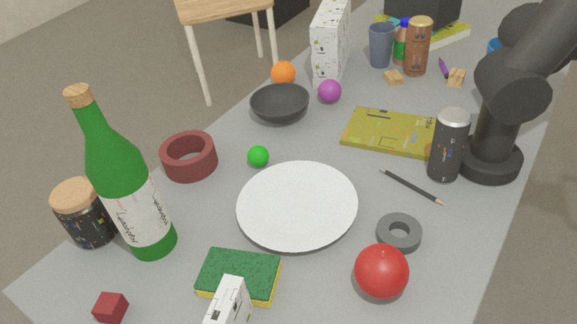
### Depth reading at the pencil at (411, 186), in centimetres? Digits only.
71.4

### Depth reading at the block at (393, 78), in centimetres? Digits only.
96.0

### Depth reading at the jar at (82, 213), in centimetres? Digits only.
62.9

